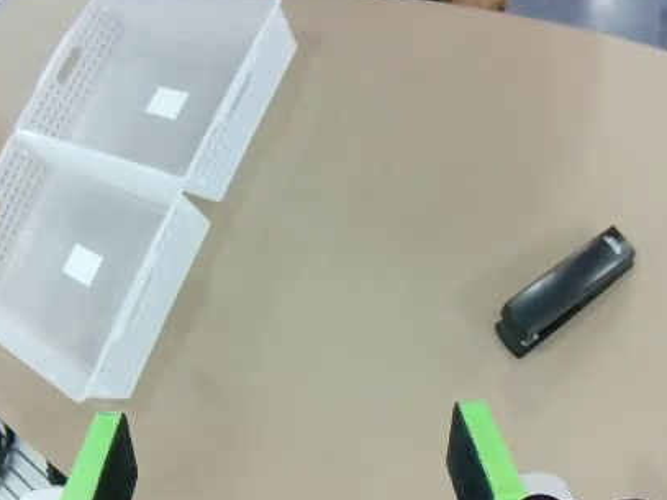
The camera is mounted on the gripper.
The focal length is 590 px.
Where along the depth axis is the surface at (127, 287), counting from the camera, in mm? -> The camera is 585 mm from the surface at (127, 287).
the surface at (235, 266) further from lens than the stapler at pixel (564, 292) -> Yes.
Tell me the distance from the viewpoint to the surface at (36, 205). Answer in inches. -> The depth is 26.4 in.
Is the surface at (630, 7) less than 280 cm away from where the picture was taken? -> Yes.
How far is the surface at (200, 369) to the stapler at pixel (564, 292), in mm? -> Around 323 mm.
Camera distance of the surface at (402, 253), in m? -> Somewhere near 0.501 m.
